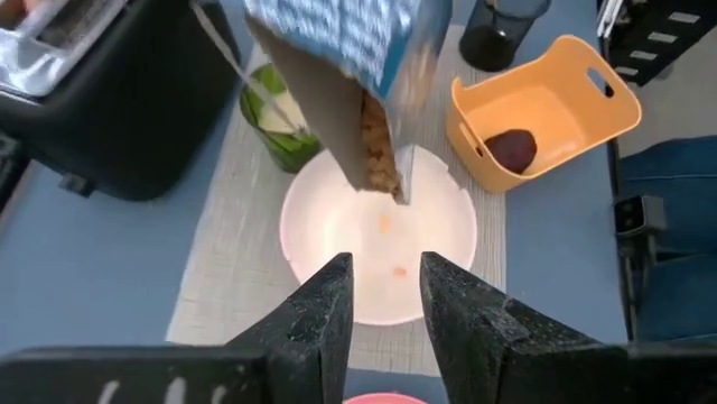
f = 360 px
[request] Operator check: the pale-green cup at (278, 112) left or right of TCP?
[reply] Left
[request] Figure out the distance from the fingertips to the bowl at (381, 242). Answer in mm.
[reply] Around 311 mm
[request] In the direction the gripper is pointing, how far off is the pale-green cup at (278, 112) in mm?
[reply] Around 295 mm
[request] How far should the fingers shift up or down, in the wrist frame, to be in line with the pale-green cup at (278, 112) in mm?
[reply] 16 mm up
